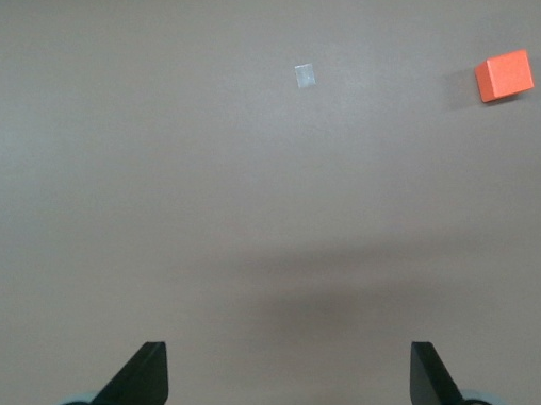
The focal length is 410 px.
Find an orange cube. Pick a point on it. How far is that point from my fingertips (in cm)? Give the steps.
Where the fingertips would meet: pixel (290, 349), depth ≈ 16.4 cm
Orange cube: pixel (503, 77), depth ≈ 51.0 cm
Forward = object depth - fingertip depth = 51.0 - 16.4 = 34.6 cm
Right of the fingertips ≈ 24.3 cm
Down from the fingertips ≈ -20.8 cm
Total distance = sqrt(forward^2 + right^2 + down^2) = sqrt(34.6^2 + 24.3^2 + (-20.8)^2) = 47.1 cm
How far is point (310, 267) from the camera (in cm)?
58.5
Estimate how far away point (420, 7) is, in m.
0.550
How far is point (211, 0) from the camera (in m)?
0.565
